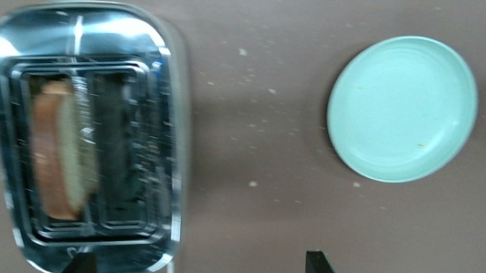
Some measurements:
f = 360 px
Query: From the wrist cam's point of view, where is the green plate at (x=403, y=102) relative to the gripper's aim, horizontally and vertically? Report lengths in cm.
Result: right 25.4 centimetres, up 6.4 centimetres
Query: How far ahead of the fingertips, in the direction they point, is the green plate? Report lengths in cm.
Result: 32.6 centimetres
